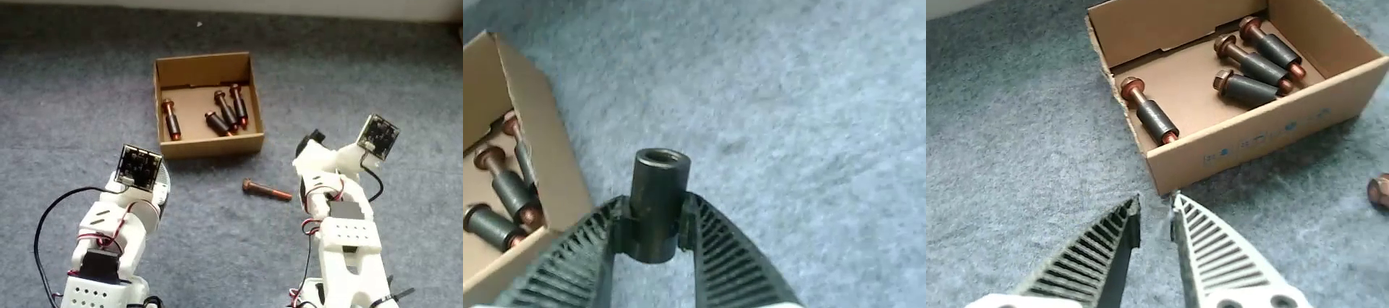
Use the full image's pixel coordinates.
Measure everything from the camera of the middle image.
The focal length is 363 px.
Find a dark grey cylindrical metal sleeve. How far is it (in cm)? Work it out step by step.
Location: (657, 192)
Opposite edges: (629, 202), (681, 209)
Apparent size = sqrt((681 - 629)**2 + (209 - 202)**2) = 52 px
Real size ~ 1.7 cm
Distance = focal length * real size / apparent size = 363 * 1.7 / 52 = 11.9 cm
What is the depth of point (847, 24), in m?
0.203
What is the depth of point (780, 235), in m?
0.175
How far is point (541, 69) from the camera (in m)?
0.289
